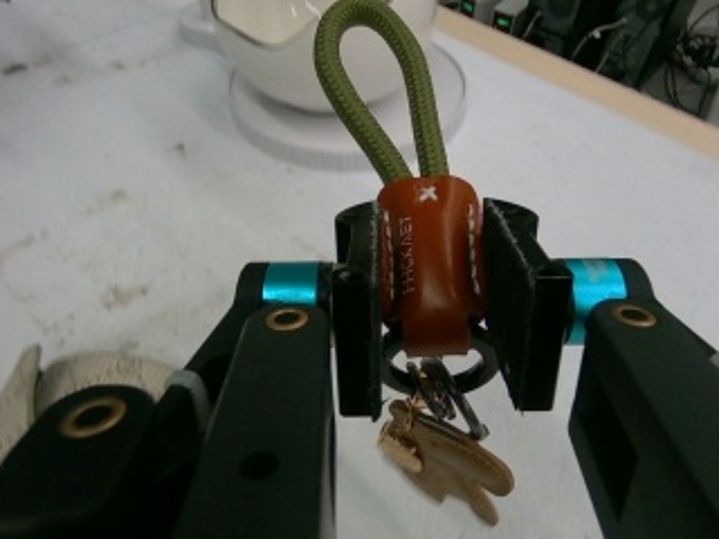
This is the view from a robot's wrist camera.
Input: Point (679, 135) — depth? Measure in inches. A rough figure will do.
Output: It's about 13 inches away.
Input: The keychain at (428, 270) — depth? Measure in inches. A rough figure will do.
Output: It's about 4 inches away.
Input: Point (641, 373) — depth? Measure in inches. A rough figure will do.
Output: It's about 2 inches away.
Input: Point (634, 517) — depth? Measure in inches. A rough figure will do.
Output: It's about 2 inches away.
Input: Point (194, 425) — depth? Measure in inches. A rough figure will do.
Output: It's about 3 inches away.
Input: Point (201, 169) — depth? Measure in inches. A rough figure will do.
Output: It's about 12 inches away.
